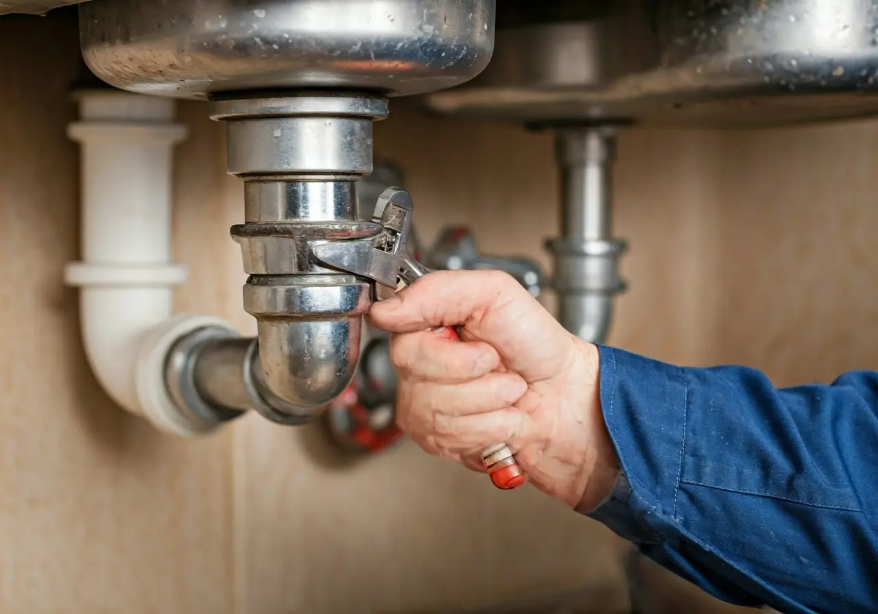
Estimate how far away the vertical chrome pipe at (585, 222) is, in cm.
82.9
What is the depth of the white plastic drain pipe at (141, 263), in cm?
66.7
